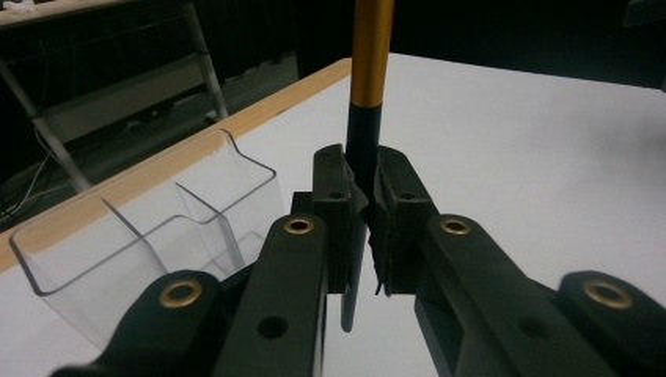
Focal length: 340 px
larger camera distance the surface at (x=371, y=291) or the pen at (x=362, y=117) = The surface at (x=371, y=291)
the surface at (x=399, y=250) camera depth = 8.5 centimetres
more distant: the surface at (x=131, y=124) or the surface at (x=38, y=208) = The surface at (x=131, y=124)
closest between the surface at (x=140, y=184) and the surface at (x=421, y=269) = The surface at (x=421, y=269)
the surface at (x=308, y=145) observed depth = 40.7 centimetres
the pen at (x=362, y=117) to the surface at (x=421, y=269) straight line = 4.4 centimetres
